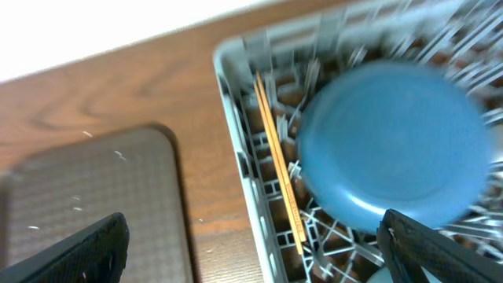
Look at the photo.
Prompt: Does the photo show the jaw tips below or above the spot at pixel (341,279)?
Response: above

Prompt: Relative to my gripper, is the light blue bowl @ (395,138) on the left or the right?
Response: right

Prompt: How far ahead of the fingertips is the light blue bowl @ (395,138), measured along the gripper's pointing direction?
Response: roughly 160 millimeters

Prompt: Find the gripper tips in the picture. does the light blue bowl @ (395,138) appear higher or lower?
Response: higher

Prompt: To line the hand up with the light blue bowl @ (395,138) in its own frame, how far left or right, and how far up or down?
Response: 145 millimeters right / 32 millimeters down

